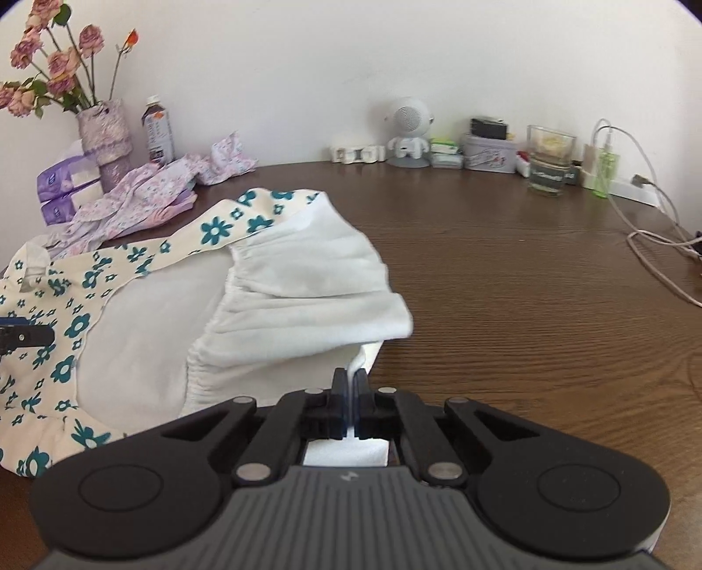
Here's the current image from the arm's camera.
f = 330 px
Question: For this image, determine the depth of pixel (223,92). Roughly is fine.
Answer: Around 55 cm

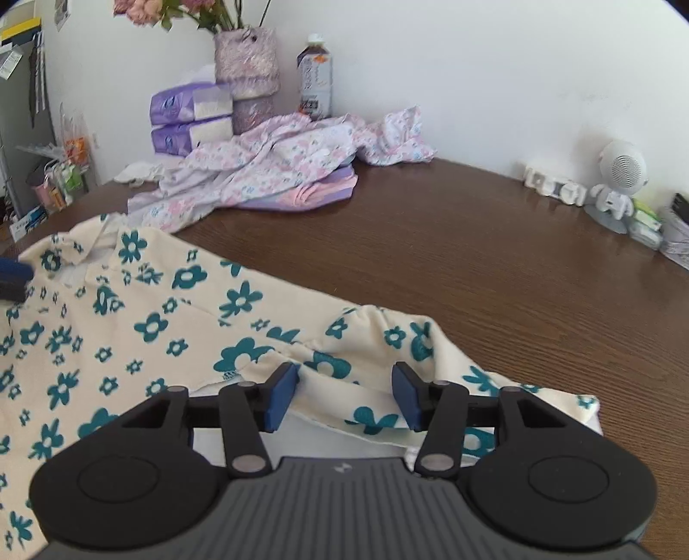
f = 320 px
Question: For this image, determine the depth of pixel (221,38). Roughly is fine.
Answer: Around 43 cm

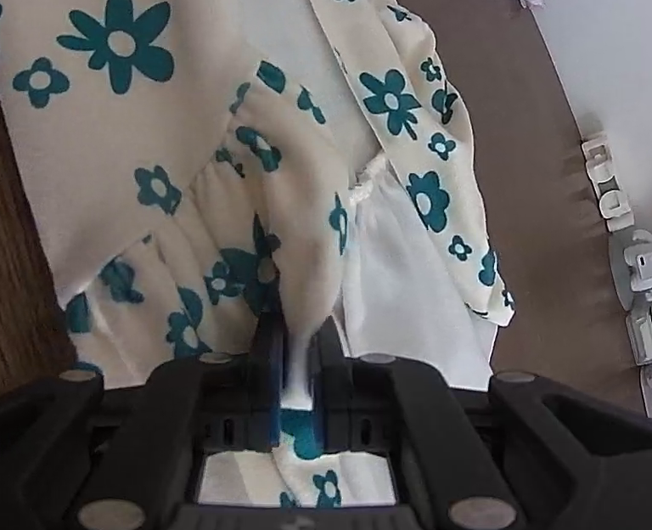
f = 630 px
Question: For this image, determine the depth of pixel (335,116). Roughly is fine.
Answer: Around 25 cm

